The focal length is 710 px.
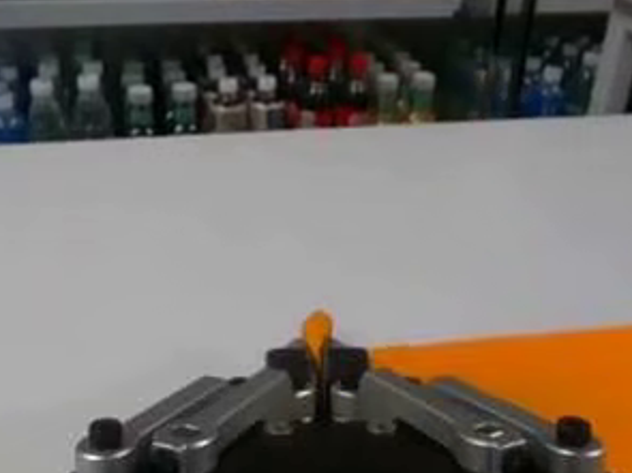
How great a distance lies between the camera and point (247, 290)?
300mm

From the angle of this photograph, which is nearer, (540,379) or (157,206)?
(540,379)

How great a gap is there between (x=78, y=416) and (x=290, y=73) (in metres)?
1.04

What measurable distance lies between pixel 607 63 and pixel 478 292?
965 mm

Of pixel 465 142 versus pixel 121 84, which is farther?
pixel 121 84

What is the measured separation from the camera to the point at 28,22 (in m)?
0.99

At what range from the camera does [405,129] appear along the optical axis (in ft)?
1.49

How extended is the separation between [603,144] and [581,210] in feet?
0.32

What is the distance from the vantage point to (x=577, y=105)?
1368mm

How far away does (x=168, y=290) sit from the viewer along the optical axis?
296 millimetres

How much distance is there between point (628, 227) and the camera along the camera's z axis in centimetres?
36.7

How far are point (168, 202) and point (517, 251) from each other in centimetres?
17.3

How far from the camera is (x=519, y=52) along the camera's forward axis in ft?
3.76

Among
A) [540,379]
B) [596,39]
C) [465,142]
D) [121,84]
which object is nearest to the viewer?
[540,379]

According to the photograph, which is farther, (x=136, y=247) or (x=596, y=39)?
(x=596, y=39)

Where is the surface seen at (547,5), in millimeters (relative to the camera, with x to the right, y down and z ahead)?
(396, -397, 1212)

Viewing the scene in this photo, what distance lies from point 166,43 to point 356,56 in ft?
1.18

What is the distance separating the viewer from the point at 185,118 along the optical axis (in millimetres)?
1145

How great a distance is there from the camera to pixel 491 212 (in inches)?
14.55

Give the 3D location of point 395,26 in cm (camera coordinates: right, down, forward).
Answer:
(15.7, -42.0, 140.2)

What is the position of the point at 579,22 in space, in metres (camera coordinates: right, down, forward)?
(0.511, -0.417, 1.377)

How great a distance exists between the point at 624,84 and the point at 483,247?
0.94 metres

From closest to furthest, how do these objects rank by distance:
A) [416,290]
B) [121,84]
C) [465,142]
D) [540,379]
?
1. [540,379]
2. [416,290]
3. [465,142]
4. [121,84]
